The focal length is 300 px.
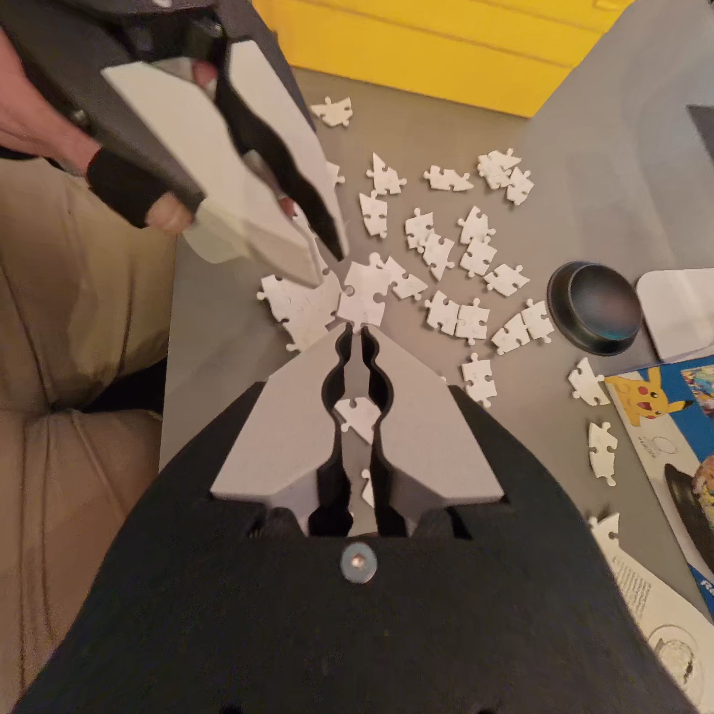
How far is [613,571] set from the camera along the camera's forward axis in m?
0.21

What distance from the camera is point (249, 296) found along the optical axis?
0.22 meters

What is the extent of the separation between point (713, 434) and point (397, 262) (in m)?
0.24

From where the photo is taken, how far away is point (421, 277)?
25.2 cm

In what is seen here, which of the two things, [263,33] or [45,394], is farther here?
[45,394]

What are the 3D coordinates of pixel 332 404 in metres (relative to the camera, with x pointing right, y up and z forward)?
(-0.008, -0.017, 0.105)

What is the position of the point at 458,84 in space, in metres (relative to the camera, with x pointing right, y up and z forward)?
(0.100, 0.268, 0.294)

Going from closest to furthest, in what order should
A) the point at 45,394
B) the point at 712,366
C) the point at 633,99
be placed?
the point at 712,366 → the point at 45,394 → the point at 633,99

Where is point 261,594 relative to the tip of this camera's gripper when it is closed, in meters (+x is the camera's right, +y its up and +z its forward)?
(-0.015, -0.051, -0.107)

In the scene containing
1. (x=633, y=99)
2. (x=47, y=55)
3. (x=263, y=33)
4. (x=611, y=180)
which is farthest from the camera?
(x=633, y=99)

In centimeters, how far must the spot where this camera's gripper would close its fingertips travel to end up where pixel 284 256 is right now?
4.9

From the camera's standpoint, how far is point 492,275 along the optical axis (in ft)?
0.85

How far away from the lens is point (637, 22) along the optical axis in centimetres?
40.8

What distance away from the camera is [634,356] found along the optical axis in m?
0.27

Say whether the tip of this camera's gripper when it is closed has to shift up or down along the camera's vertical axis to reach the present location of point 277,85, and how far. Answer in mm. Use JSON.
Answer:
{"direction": "up", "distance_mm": 104}

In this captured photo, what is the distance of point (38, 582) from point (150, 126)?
26.8cm

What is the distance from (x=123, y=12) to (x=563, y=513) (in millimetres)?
181

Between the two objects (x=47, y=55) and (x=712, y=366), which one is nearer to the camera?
(x=47, y=55)

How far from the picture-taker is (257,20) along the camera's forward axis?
0.422 ft

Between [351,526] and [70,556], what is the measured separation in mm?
187

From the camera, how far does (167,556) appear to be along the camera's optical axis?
5.4 cm

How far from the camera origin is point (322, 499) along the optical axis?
0.241 feet

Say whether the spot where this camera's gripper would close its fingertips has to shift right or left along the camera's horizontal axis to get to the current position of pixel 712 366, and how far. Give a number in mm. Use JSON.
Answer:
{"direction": "right", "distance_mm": 220}

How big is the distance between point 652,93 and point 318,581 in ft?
2.00

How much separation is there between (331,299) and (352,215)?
0.08m

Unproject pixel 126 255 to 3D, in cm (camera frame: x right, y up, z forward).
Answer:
(-21.3, 9.4, 27.8)

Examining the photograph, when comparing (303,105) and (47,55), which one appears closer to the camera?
(47,55)
